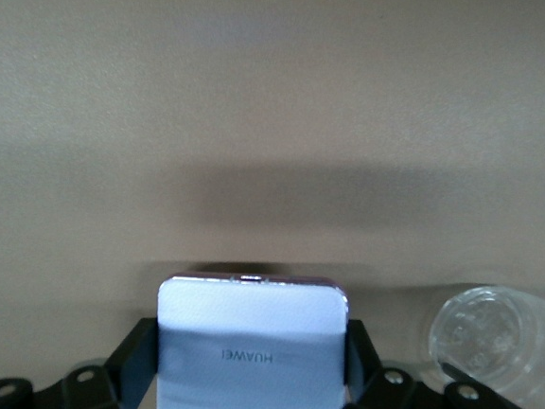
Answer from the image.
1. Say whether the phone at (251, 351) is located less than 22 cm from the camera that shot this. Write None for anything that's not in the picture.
Yes
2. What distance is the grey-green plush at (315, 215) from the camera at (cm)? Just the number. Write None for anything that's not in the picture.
None
